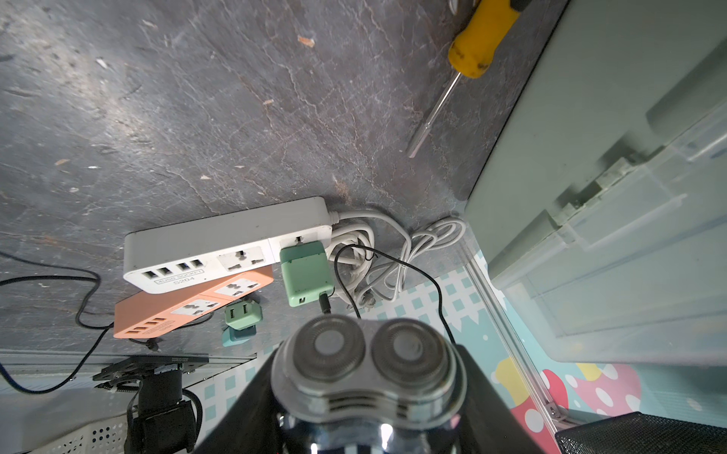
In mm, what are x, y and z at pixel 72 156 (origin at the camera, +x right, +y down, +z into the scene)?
(-158, -32, 136)

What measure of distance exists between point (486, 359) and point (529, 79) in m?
0.76

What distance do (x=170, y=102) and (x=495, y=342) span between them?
0.90 metres

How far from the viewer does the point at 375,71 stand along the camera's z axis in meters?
0.16

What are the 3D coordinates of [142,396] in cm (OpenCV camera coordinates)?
(-39.1, 28.8, 44.2)

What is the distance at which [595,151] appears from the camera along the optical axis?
16.0 centimetres

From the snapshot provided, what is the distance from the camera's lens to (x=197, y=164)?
0.17 m

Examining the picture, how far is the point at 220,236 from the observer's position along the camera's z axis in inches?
8.13

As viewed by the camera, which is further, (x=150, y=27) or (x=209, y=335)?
(x=209, y=335)

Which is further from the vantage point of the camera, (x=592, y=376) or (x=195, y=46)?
(x=592, y=376)

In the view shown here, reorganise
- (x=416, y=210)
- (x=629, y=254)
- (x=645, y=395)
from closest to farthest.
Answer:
(x=629, y=254) < (x=416, y=210) < (x=645, y=395)

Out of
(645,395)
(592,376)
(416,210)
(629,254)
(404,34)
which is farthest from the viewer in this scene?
(592,376)

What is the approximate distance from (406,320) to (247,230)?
18.2 cm

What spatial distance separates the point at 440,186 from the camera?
316mm

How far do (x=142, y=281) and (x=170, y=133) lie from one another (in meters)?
0.12

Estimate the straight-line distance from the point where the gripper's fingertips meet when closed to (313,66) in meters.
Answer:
0.14

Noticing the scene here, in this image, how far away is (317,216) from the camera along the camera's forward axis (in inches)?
9.15

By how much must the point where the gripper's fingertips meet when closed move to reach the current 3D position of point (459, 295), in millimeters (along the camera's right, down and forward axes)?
(306, 181, 743)

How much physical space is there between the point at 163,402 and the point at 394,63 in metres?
0.62

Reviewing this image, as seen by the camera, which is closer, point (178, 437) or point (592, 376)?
point (178, 437)

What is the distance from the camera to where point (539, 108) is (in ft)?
0.65

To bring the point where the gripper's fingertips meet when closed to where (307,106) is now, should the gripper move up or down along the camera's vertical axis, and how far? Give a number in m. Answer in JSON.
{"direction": "up", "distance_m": 0.119}

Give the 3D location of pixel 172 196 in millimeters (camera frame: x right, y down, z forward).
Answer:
(-138, -16, 180)

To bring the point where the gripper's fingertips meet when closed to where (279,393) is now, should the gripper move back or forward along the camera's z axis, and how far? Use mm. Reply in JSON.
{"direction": "back", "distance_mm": 34}

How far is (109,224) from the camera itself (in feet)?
0.59

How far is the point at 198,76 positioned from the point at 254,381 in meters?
0.14

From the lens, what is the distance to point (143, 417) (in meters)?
0.43
